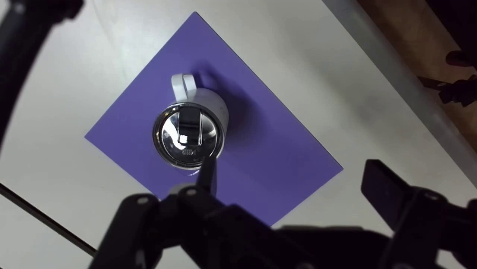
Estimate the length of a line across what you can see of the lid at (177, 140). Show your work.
Actual size ≈ 7.9 cm
Edge pixels: (159, 153), (213, 118)
Size in the image = sqrt((213 - 159)^2 + (153 - 118)^2) = 64 px
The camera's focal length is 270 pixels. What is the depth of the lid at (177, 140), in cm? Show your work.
Distance from the camera = focal length * actual size / size in the image = 270 * 7.9 / 64 = 33.3 cm
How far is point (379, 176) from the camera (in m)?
0.142
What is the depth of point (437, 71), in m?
0.915
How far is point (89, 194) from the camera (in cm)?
47.8
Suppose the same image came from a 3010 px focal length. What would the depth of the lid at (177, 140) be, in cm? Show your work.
Distance from the camera = focal length * actual size / size in the image = 3010 * 7.9 / 64 = 371.5 cm
